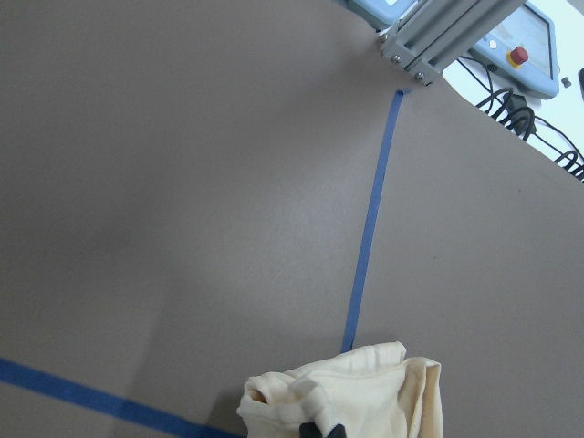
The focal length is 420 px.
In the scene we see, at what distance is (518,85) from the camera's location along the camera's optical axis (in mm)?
762

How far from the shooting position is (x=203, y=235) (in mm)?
292

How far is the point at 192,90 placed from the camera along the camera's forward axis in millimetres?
329

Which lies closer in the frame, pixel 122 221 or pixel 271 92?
pixel 122 221

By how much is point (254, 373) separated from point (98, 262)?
119mm

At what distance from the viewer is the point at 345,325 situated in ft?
1.05

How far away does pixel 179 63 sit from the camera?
1.088ft

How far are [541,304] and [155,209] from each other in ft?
1.30

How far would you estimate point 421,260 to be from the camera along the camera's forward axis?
0.38 meters

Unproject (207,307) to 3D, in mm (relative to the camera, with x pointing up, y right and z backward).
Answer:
(-56, -55, -276)

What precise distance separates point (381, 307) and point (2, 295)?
258 mm

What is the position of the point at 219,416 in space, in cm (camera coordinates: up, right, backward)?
(-11.9, -4.4, -25.8)

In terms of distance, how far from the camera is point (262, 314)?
0.29m

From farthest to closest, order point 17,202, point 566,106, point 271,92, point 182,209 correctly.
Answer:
point 566,106 > point 271,92 > point 182,209 > point 17,202

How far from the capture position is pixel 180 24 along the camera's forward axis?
34.4cm

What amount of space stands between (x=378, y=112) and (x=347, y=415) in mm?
285

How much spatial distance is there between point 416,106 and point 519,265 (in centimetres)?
20.0

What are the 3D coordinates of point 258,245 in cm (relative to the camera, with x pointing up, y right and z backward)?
(-1.7, -2.5, -30.9)

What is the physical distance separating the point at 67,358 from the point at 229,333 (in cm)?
9.3

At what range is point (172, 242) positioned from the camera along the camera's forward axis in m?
0.28

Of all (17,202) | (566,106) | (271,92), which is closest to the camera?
(17,202)

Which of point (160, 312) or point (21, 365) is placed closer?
point (21, 365)
